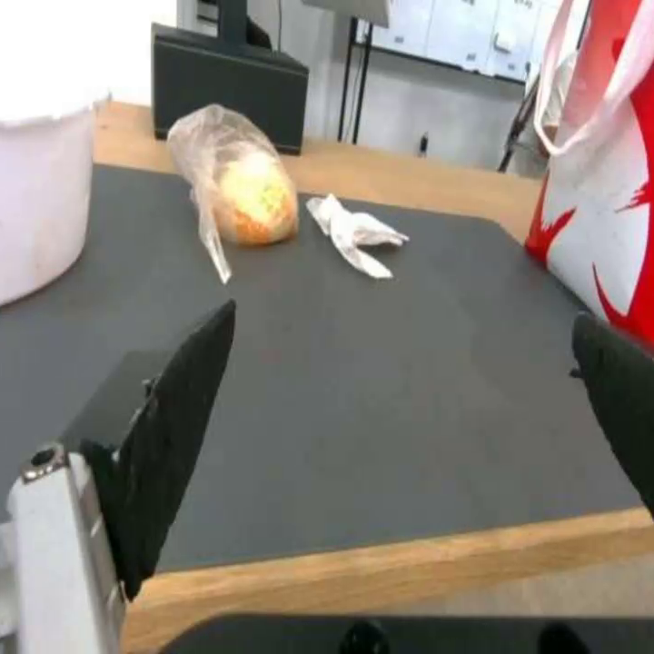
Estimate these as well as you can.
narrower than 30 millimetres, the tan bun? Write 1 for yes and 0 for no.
0

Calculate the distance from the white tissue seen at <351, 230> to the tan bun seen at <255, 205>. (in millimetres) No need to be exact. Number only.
89

